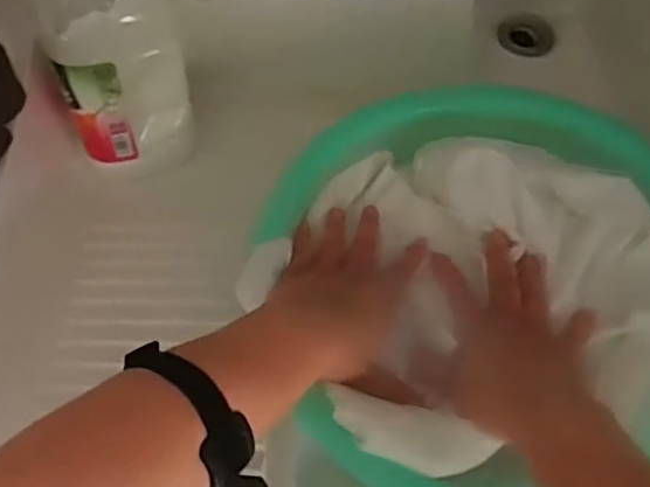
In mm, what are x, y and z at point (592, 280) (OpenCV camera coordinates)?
(201, 29, 573)

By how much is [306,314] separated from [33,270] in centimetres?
23.9

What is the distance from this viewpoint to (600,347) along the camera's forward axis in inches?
22.17

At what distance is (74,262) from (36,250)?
33 mm

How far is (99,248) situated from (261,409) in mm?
279

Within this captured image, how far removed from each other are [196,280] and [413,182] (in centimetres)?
21.6

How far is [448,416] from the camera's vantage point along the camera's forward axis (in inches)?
19.34

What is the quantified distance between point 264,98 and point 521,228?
291 mm

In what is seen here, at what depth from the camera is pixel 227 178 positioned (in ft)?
2.469

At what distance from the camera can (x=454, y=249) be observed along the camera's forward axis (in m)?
0.594

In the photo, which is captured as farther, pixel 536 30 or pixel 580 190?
pixel 536 30

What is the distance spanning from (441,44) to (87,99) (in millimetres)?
344

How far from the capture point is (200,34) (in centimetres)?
68.5

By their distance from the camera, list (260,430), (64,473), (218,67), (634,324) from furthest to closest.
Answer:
(218,67) > (634,324) > (260,430) > (64,473)

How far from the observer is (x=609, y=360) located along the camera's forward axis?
0.558m

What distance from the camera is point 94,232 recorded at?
62.8cm

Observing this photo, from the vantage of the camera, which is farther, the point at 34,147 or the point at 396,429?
the point at 34,147

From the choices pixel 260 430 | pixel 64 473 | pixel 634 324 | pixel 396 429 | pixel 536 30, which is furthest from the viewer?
pixel 536 30

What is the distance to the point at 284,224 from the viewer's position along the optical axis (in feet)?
1.903

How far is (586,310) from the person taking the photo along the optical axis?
57.3cm

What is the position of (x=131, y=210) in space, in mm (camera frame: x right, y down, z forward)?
(-193, -32, 693)

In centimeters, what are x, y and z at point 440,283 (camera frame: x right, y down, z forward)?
(8.8, 3.2, 57.4)

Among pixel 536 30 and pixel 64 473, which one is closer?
pixel 64 473
